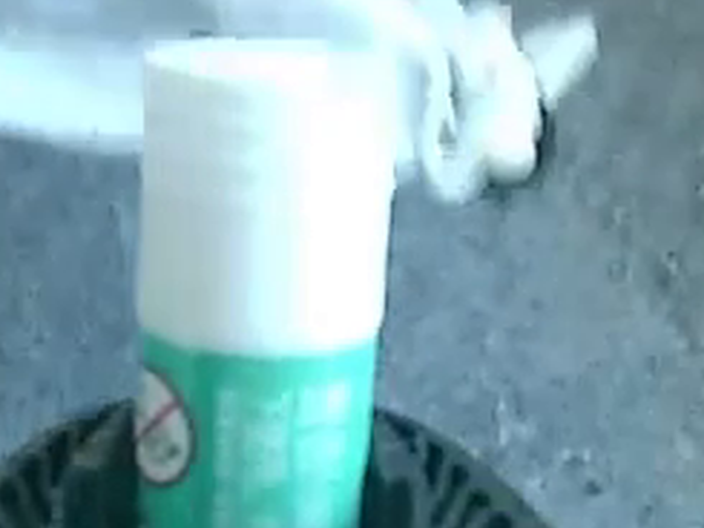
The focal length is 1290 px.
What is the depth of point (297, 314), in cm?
10.7
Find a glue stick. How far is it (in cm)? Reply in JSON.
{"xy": [271, 133], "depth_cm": 10.2}
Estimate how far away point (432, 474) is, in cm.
11.6
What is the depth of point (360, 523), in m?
0.118
